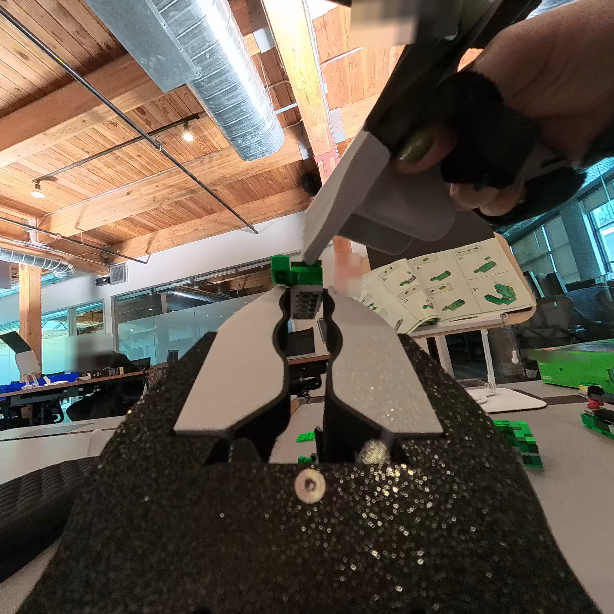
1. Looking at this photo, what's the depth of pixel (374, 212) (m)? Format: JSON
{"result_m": 0.111}
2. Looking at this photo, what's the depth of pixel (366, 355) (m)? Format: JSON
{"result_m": 0.085}
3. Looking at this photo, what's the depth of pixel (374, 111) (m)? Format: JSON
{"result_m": 0.095}
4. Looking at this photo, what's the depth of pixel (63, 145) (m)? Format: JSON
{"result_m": 2.877}
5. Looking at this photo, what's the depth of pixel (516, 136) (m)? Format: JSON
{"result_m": 0.100}
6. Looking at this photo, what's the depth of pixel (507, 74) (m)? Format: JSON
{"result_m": 0.097}
